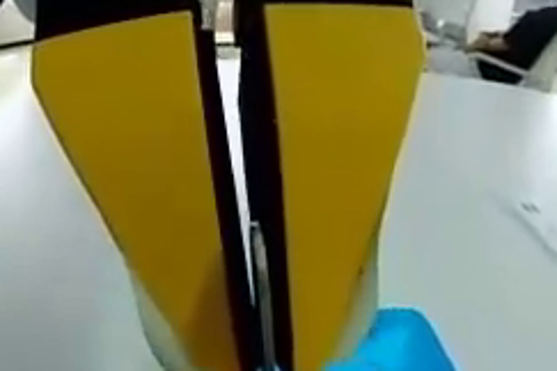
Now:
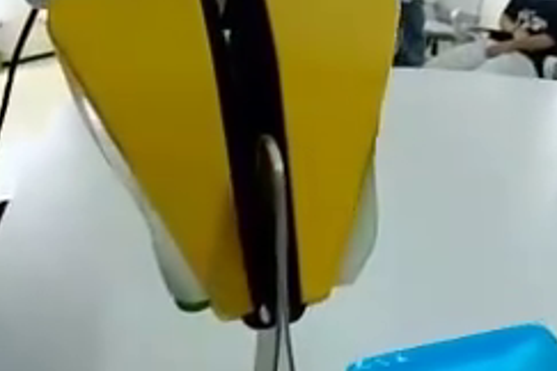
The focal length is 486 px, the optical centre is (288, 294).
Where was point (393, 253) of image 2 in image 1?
hidden
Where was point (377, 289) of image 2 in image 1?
hidden
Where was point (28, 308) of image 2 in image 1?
out of view
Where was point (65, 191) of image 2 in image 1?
out of view
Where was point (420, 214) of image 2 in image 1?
hidden
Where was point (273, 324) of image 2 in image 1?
moved
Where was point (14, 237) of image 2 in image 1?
out of view
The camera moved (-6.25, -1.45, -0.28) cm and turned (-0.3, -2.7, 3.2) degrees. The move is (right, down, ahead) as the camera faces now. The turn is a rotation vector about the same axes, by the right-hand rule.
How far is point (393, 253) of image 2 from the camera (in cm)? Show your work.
In image 1: hidden, so can't triangulate
Estimated depth ≈ 37.3 cm
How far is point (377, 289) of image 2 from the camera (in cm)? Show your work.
In image 1: hidden, so can't triangulate
Estimated depth ≈ 34.1 cm
